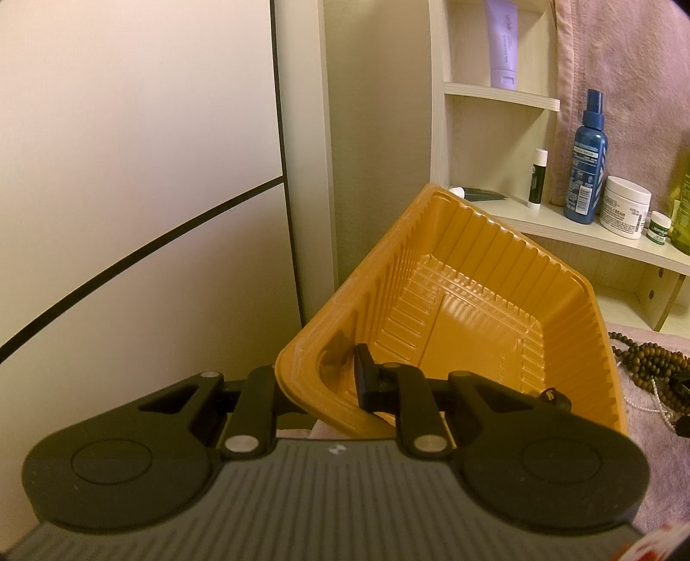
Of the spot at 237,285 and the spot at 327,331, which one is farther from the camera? spot at 237,285
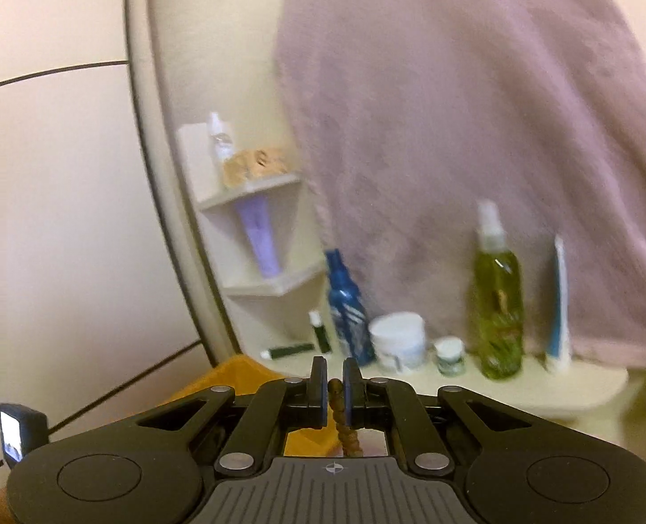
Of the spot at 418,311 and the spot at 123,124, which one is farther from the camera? spot at 123,124
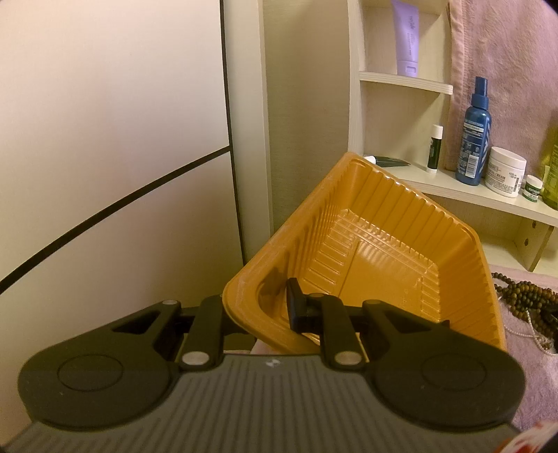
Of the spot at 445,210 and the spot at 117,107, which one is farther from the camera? spot at 445,210
